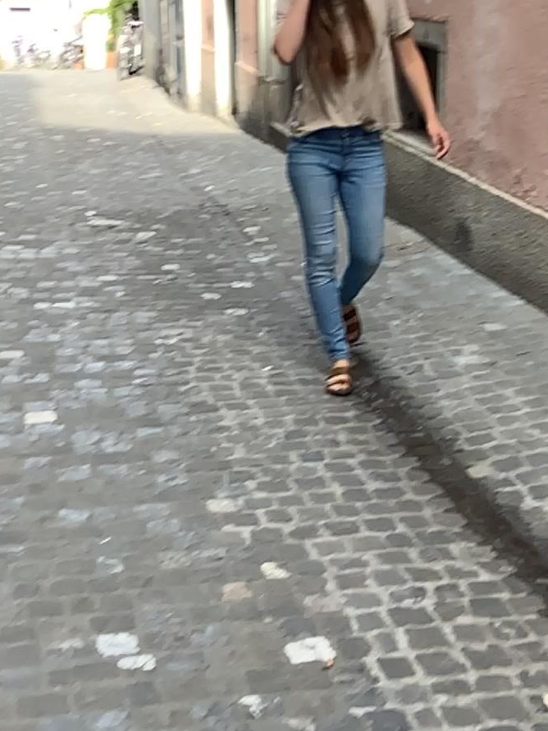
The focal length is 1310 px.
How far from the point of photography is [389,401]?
14.8 feet

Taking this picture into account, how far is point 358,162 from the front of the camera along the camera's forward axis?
4413mm

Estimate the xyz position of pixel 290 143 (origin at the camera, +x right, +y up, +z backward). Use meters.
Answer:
(0.06, 0.76, -4.48)

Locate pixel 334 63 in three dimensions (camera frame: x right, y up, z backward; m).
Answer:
(0.20, 1.00, -4.30)

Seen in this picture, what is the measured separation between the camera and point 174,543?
135 inches

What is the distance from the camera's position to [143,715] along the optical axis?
2.65 m

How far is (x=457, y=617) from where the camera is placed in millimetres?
3088

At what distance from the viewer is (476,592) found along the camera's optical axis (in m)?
3.21

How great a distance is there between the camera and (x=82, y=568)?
3273mm

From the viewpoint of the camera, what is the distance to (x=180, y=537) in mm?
3473

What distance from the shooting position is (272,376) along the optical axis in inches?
188
